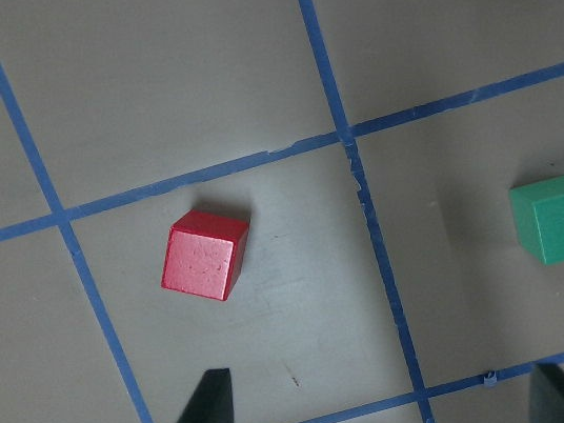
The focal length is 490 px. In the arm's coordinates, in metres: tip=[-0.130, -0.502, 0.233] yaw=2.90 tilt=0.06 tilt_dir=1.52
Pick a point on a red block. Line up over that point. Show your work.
Red block: pixel (206, 242)
Where the gripper would land: (353, 222)
Gap right in the image ≈ -0.106 m
Gap up in the image ≈ -0.001 m
Image right, in the arm's axes = (cos(yaw), sin(yaw)) = (cos(2.90), sin(2.90)) = (-0.971, 0.239)
Image up, in the arm's axes = (-sin(yaw), cos(yaw)) = (-0.239, -0.971)
Move = gap right * image right + gap up * image up = -0.106 * (-0.971, 0.239) + (-0.001) * (-0.239, -0.971) = (0.103, -0.024) m
New position = tip + move = (-0.130, -0.502) + (0.103, -0.024) = (-0.027, -0.526) m
Distance to move = sqrt(0.103^2 + (-0.024)^2) = 0.106 m
Lined up already (within 0.02 m)? 0.106 >= 0.02, so no
